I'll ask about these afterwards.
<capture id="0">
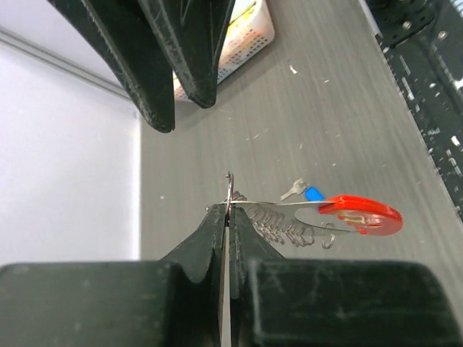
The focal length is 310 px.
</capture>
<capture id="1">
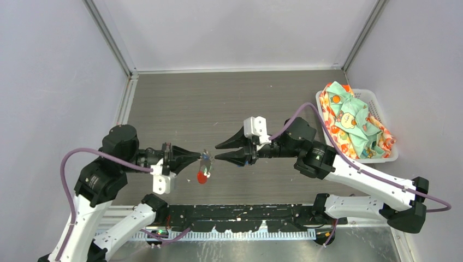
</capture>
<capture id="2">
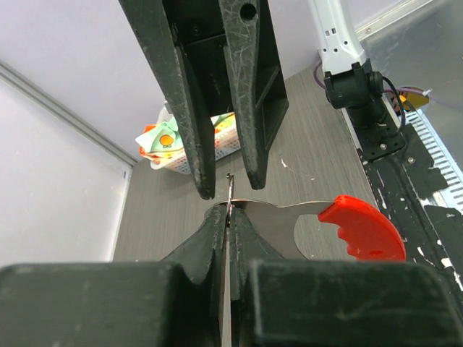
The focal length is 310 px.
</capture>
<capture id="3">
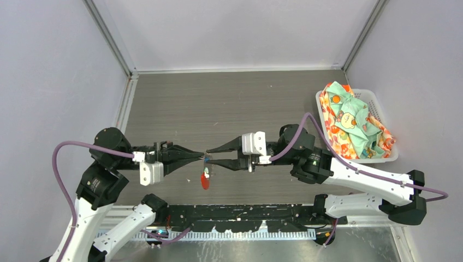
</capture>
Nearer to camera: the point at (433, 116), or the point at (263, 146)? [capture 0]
the point at (433, 116)

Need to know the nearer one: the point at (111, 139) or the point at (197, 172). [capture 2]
the point at (197, 172)

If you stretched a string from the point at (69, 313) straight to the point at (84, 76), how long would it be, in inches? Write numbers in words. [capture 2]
thirty-eight inches

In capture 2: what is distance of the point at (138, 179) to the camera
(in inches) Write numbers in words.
forty-one inches

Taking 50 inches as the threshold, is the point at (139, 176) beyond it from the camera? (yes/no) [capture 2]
no

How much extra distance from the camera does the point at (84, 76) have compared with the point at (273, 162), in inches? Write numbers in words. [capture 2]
six inches

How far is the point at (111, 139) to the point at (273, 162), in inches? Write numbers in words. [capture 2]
twenty-four inches

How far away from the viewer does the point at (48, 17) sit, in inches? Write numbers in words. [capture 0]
thirty-one inches

